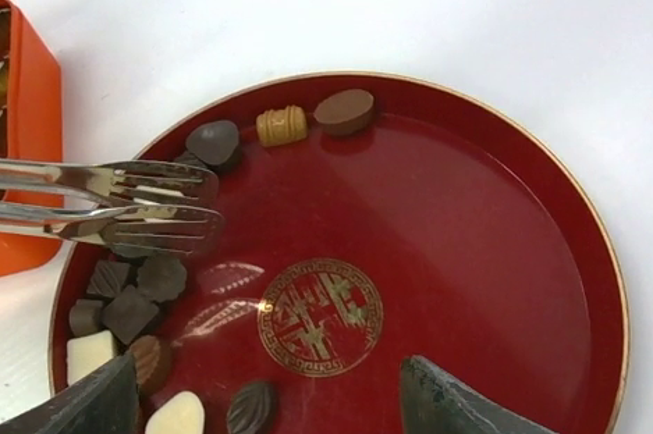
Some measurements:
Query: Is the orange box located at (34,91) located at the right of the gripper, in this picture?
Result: no
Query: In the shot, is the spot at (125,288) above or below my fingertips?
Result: above
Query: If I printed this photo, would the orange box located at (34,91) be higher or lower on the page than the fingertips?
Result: higher
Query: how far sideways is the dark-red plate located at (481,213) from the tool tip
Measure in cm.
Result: 12.0 to the right
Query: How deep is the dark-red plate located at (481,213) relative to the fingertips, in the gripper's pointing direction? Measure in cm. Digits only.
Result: 17.2
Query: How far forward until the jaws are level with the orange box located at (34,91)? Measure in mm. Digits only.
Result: 280
